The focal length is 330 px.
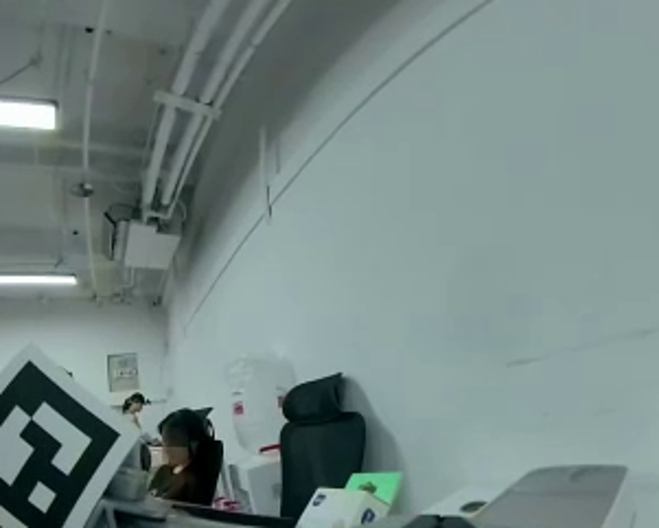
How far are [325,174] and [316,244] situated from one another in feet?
0.99

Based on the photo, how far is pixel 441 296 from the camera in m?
0.86

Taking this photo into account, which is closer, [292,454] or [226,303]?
[292,454]

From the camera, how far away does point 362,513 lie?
15.7 cm

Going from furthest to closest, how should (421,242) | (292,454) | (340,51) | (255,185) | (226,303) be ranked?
(226,303) > (255,185) > (340,51) > (292,454) > (421,242)

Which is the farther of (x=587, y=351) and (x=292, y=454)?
(x=292, y=454)

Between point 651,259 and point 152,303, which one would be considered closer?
point 651,259

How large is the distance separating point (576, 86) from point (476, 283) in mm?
543

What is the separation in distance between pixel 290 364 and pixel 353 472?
0.71 meters

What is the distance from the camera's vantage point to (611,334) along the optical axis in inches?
18.37

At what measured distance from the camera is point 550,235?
24.42 inches

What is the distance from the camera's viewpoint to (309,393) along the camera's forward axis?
1.21m

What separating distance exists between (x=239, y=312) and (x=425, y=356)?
5.223ft

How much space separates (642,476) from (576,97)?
848 mm

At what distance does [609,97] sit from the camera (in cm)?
54.4

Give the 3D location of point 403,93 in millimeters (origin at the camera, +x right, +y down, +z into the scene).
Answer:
(226, -607, 1137)

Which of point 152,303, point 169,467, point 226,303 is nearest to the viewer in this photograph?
point 169,467

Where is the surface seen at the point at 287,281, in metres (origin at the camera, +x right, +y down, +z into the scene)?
(-0.199, 0.081, 1.652)

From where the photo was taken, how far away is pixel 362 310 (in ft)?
3.74

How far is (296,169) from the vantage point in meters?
1.73

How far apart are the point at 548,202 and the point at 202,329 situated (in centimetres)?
303.9

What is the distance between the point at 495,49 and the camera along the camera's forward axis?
834mm

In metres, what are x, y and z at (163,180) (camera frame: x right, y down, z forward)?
(-1.333, -0.684, 2.758)
